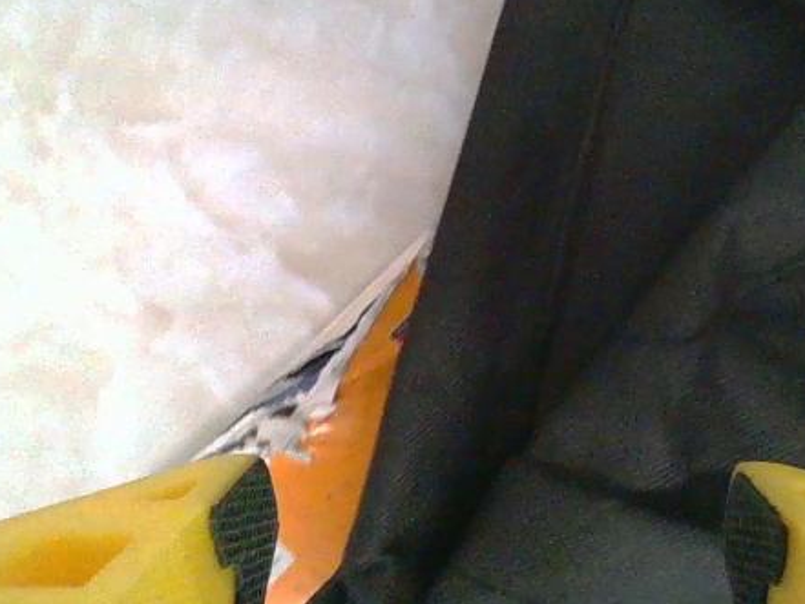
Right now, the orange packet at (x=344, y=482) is 163 mm from the gripper tips.
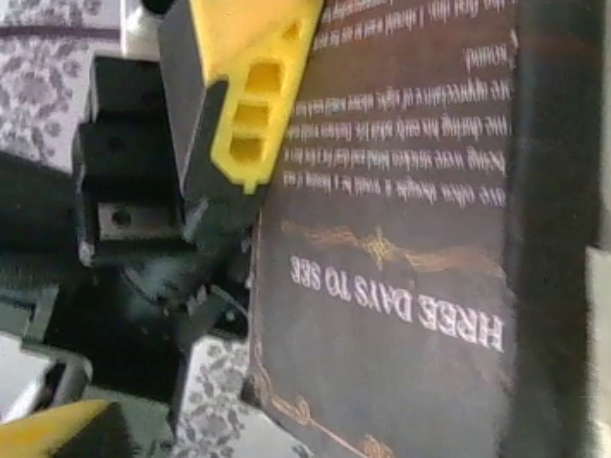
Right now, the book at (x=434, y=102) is 63 mm from the gripper tips.
